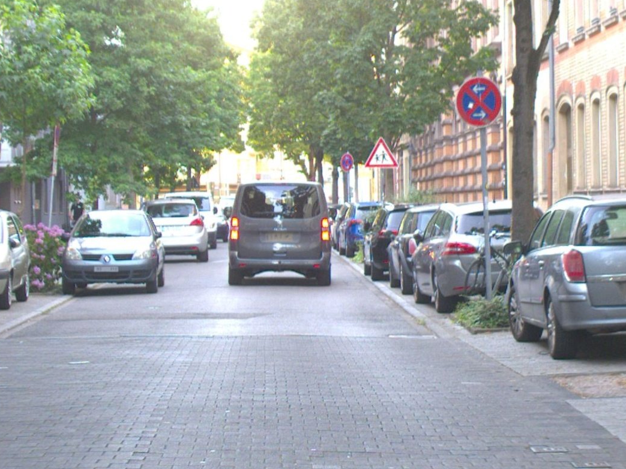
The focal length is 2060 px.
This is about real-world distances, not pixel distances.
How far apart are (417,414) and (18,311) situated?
15.8 metres

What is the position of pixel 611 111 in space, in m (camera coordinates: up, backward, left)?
(2.56, -43.10, -6.25)

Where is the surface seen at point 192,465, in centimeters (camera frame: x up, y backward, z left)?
(-124, -1110, 65)

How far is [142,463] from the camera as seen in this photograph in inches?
436

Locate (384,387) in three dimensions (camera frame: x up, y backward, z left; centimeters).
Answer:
(-119, -1602, -55)

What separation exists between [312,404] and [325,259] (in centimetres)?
2201

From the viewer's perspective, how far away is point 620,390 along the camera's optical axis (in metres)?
15.8

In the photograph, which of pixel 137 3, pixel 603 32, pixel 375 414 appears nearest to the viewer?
pixel 375 414

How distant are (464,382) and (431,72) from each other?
33.0 meters

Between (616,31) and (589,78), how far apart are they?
399cm

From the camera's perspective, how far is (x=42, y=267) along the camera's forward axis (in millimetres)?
34850

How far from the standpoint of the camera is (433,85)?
49.2 metres

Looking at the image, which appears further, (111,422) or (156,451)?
(111,422)

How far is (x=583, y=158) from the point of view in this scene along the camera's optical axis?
158 ft

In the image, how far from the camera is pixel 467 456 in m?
11.7

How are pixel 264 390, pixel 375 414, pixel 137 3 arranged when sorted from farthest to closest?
pixel 137 3, pixel 264 390, pixel 375 414

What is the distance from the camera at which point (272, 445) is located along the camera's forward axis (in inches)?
476

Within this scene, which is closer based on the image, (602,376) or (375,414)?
(375,414)

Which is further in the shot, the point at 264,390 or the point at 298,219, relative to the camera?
the point at 298,219

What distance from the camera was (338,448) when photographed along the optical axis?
12.0m

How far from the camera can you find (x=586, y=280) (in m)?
17.8

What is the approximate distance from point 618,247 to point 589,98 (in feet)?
92.3

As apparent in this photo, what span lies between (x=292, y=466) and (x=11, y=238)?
2055 centimetres
